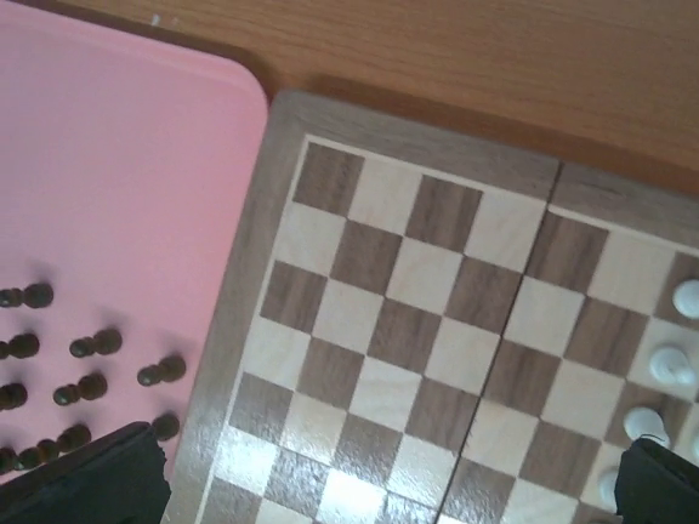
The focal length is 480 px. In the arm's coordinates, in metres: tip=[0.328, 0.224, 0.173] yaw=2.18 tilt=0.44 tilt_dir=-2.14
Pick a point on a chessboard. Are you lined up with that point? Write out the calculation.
Chessboard: pixel (445, 312)
Going straight down, the gripper lands at: (447, 350)
Gap right in the image ≈ 0.000 m
Gap up in the image ≈ 0.019 m
Image right, in the arm's axes = (cos(yaw), sin(yaw)) = (cos(2.18), sin(2.18)) = (-0.572, 0.820)
Image up, in the arm's axes = (-sin(yaw), cos(yaw)) = (-0.820, -0.572)
Move = gap right * image right + gap up * image up = 0.000 * (-0.572, 0.820) + 0.019 * (-0.820, -0.572) = (-0.016, -0.011) m
Target = tip + move = (0.328, 0.224) + (-0.016, -0.011) = (0.312, 0.213) m
Distance to move = sqrt((-0.016)^2 + (-0.011)^2) = 0.019 m
Lined up (within 0.02 m)? 0.019 < 0.02, so yes
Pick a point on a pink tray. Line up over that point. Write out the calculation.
Pink tray: pixel (130, 132)
Going straight down, the gripper lands at: (447, 350)
Gap right in the image ≈ -0.186 m
Gap up in the image ≈ 0.119 m
Image right, in the arm's axes = (cos(yaw), sin(yaw)) = (cos(2.18), sin(2.18)) = (-0.572, 0.820)
Image up, in the arm's axes = (-sin(yaw), cos(yaw)) = (-0.820, -0.572)
Move = gap right * image right + gap up * image up = -0.186 * (-0.572, 0.820) + 0.119 * (-0.820, -0.572) = (0.009, -0.221) m
Target = tip + move = (0.328, 0.224) + (0.009, -0.221) = (0.337, 0.003) m
Distance to move = sqrt(0.009^2 + (-0.221)^2) = 0.221 m
Lined up before moving (within 0.02 m)? 0.221 >= 0.02, so no
